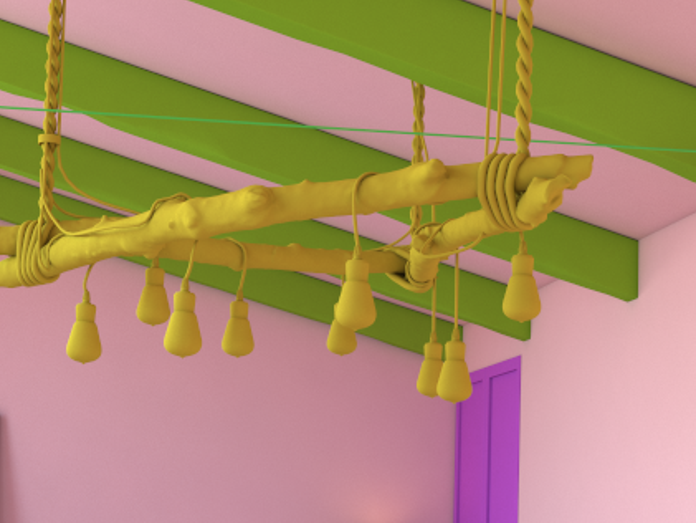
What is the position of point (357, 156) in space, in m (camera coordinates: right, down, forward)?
(0.05, -0.48, 6.81)

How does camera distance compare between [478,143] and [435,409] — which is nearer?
[478,143]

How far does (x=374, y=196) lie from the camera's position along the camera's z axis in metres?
3.74

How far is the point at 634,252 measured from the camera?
695 centimetres

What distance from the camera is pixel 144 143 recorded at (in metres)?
8.04

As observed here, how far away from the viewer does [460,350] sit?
4.17m

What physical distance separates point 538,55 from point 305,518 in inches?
233

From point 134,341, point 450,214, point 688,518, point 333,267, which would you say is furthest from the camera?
point 134,341

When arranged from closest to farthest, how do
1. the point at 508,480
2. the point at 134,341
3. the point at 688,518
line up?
the point at 688,518 → the point at 508,480 → the point at 134,341

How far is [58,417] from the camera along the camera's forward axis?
1002 centimetres

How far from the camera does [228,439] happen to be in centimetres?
1018

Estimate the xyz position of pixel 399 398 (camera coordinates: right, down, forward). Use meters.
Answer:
(0.37, 0.97, 10.42)

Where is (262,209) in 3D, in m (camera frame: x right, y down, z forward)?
(-0.22, -0.13, 3.77)

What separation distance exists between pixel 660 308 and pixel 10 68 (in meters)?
3.08

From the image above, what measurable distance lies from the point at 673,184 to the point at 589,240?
96 cm

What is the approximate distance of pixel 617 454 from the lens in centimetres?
705

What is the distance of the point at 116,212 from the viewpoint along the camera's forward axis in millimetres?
10164

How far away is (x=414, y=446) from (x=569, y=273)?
3757mm

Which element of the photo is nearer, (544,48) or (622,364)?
(544,48)

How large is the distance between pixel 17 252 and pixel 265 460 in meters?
5.90

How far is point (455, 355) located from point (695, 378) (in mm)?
2320

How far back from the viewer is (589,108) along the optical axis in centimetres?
488

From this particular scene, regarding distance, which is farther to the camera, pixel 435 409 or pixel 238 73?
pixel 435 409
